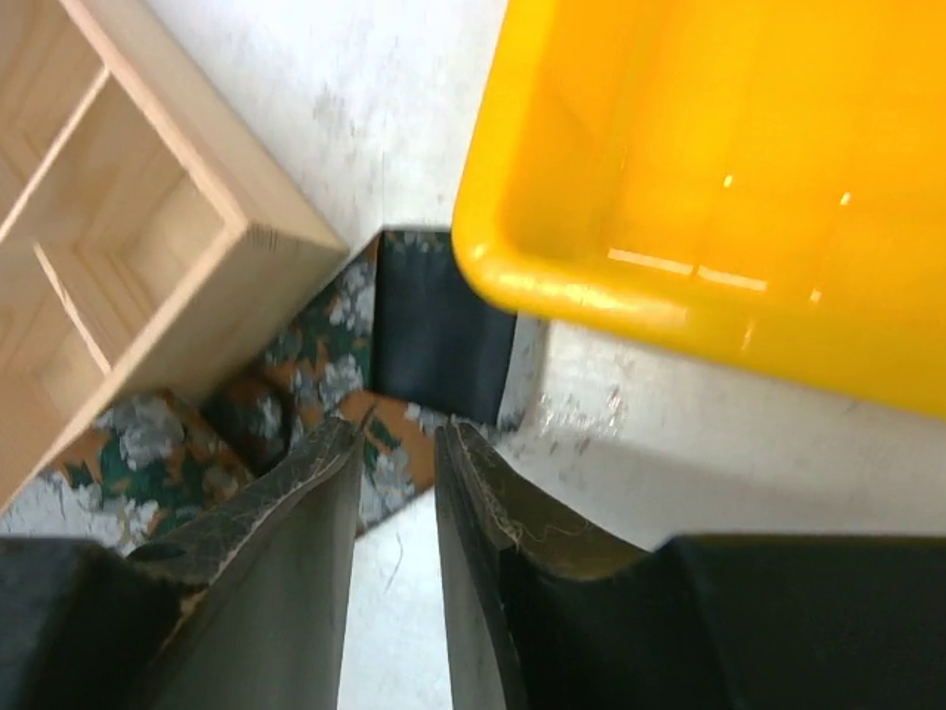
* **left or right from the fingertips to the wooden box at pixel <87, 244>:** left
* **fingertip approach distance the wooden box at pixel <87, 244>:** 0.110 m
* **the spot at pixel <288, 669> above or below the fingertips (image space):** below
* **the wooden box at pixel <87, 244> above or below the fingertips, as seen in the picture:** above
